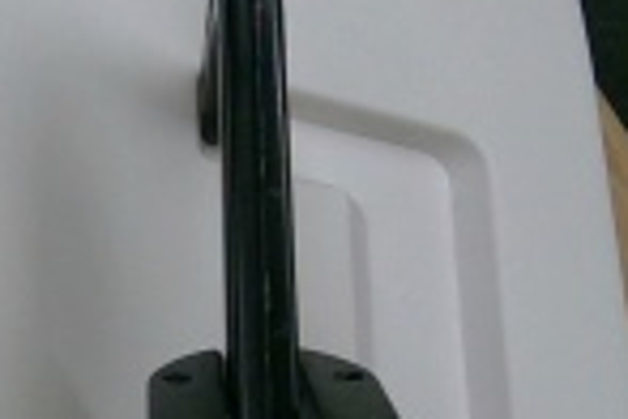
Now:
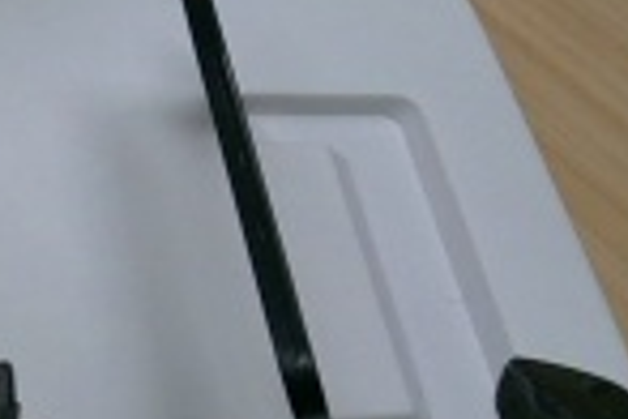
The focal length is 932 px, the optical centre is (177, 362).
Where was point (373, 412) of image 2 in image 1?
out of view
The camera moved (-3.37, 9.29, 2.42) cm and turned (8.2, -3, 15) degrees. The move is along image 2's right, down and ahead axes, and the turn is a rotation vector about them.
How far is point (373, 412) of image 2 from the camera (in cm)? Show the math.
Same point in image 1: out of view, so can't triangulate
Estimated depth ≈ 21.0 cm
